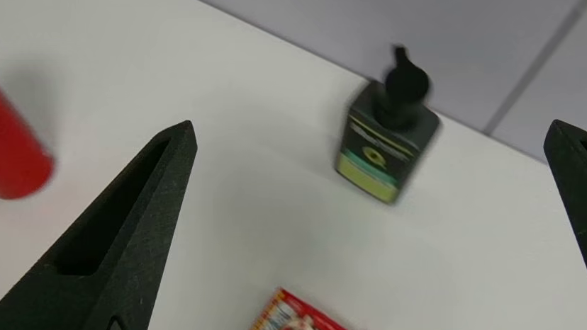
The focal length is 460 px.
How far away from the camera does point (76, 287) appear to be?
0.073m

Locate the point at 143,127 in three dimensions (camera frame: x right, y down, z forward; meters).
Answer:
(-0.135, -0.034, 0.427)

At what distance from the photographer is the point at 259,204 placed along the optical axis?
1.300 feet

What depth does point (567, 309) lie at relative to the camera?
35.9 centimetres

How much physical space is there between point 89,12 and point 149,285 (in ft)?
1.559

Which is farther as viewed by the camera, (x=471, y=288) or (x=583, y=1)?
(x=471, y=288)

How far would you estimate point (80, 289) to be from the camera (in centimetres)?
7.3

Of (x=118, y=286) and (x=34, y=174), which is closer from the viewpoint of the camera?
(x=118, y=286)

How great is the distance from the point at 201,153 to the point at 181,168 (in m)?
0.308

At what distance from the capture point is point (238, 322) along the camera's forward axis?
1.149 feet

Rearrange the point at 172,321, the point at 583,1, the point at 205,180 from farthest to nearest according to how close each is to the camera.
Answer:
the point at 205,180, the point at 172,321, the point at 583,1

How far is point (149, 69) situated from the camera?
45.8 cm

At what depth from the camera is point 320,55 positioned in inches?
18.45

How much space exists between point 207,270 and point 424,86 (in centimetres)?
21.7

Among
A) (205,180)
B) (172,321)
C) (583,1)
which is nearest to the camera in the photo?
(583,1)

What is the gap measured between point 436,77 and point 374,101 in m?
0.130

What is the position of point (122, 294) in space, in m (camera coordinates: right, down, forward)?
(-0.029, 0.022, 0.080)

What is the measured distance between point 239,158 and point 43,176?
0.160 metres

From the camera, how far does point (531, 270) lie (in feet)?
1.225

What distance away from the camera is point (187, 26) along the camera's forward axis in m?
0.485

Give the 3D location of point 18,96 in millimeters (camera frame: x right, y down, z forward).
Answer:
(-252, -63, 441)

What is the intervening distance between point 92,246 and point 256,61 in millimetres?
399

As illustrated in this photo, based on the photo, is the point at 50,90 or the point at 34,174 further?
the point at 50,90
